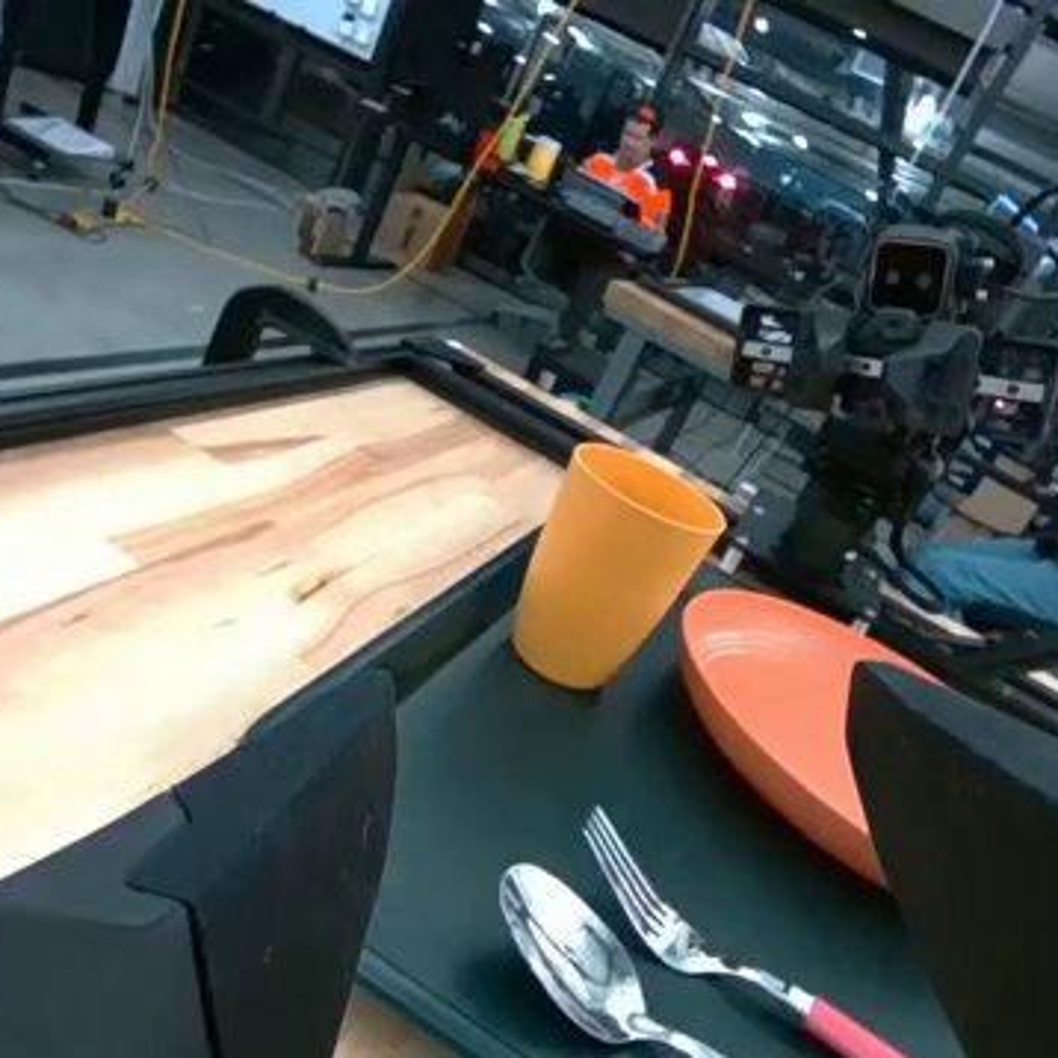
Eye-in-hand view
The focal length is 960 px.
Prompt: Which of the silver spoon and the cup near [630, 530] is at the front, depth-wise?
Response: silver spoon

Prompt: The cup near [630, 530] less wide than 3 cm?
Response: No.

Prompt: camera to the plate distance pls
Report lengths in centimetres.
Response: 57.1

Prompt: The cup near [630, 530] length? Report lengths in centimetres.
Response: 11.4

